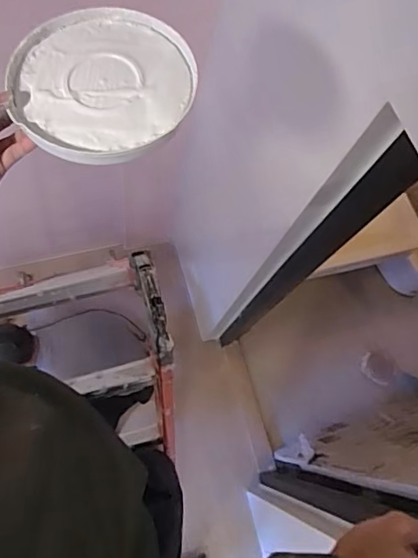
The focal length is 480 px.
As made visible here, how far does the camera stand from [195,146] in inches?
64.14

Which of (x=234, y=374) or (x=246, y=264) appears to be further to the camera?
(x=234, y=374)

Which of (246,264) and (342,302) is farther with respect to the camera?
(342,302)

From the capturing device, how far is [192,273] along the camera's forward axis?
2309mm

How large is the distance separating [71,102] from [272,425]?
2.32 metres

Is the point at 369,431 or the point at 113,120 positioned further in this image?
the point at 369,431

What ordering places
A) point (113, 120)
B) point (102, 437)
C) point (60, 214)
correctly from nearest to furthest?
1. point (113, 120)
2. point (102, 437)
3. point (60, 214)

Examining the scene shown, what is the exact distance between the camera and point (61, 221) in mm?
2045

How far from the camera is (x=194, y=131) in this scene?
1567 mm

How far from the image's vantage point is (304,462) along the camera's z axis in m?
2.07

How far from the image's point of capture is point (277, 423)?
8.324 feet

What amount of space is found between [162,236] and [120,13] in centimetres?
175.7

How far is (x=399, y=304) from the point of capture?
2699 mm

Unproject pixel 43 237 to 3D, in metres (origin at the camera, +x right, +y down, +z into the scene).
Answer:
(-0.748, -0.188, 2.123)

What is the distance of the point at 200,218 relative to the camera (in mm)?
1984

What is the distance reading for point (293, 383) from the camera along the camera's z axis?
8.394 ft

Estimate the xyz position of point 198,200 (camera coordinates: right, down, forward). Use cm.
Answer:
(-4.2, -31.5, 190.2)

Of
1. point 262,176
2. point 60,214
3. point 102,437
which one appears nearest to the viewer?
point 102,437

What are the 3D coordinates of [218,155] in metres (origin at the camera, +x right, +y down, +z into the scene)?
(0.033, -0.432, 1.651)

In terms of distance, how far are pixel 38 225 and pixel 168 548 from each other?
5.603 feet

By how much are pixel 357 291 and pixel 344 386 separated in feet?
1.65

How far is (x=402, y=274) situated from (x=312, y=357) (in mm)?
655

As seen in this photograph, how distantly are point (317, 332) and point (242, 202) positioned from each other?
1041mm
